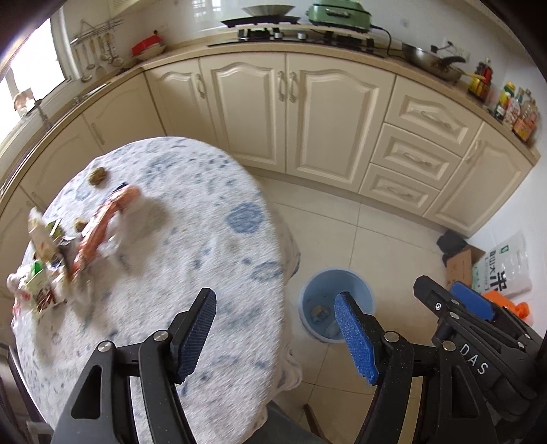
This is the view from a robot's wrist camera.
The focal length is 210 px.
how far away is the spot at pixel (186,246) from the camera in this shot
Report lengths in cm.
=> roughly 20.8cm
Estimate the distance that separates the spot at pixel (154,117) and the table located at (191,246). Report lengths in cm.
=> roughly 121.6cm
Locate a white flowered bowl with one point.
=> no white flowered bowl in view
